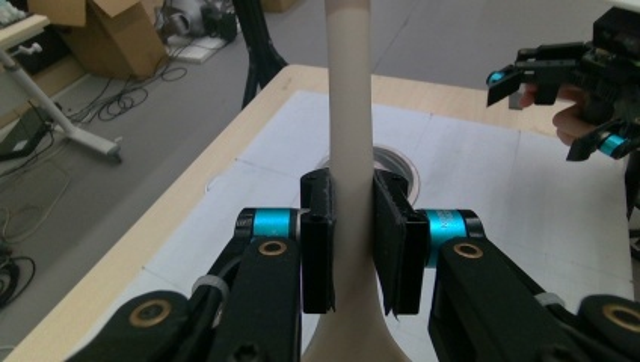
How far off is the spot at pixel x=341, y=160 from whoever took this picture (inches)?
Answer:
3.8 inches
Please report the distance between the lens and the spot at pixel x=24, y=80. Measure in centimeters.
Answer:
142.0 centimeters
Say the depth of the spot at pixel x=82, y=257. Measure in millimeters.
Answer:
1218 millimeters
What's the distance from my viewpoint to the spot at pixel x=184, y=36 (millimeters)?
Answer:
2195 millimeters
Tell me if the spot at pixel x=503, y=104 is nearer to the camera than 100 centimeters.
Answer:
yes
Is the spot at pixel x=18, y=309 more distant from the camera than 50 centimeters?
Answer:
yes
